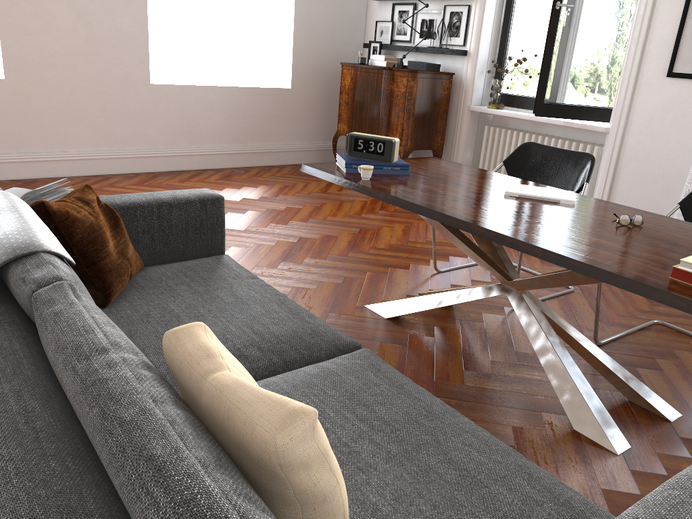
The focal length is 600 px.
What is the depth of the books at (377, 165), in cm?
321.8
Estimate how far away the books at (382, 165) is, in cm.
321.2
